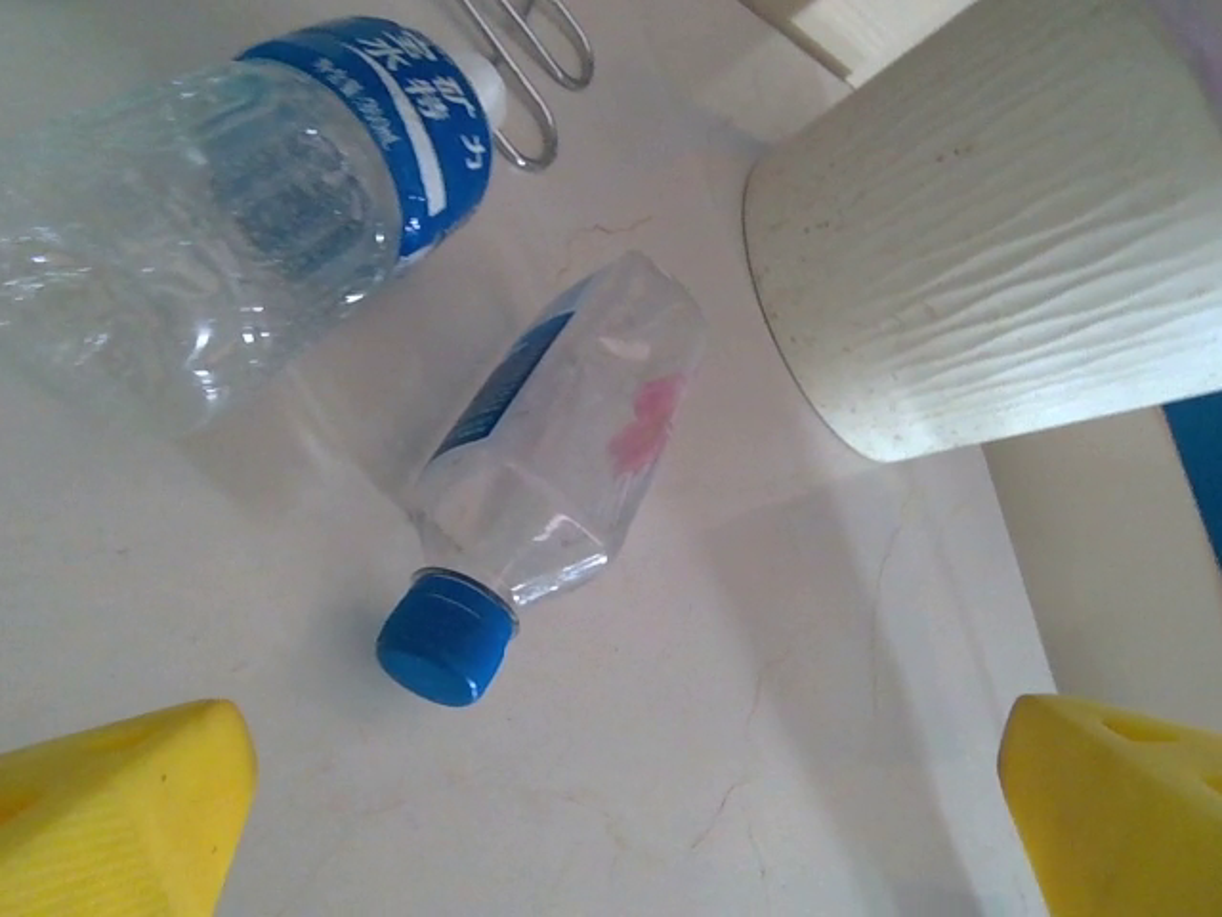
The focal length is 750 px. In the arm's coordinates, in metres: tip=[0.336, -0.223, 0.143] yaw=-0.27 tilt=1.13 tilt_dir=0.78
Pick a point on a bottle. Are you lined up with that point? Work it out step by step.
Bottle: pixel (524, 501)
Where the gripper would land if it went straight down: (232, 777)
Offset right in the image: about 0.045 m
Offset up in the image: about 0.067 m
Image right, in the arm's axes = (cos(yaw), sin(yaw)) = (cos(-0.27), sin(-0.27)) = (0.964, -0.267)
Image up, in the arm's axes = (-sin(yaw), cos(yaw)) = (0.267, 0.964)
Move = offset right * image right + offset up * image up = 0.045 * (0.964, -0.267) + 0.067 * (0.267, 0.964) = (0.061, 0.053) m
New position = tip + move = (0.336, -0.223) + (0.061, 0.053) = (0.397, -0.170) m
Distance to move = sqrt(0.061^2 + 0.053^2) = 0.081 m
Lined up (within 0.02 m)? 0.081 >= 0.02, so no
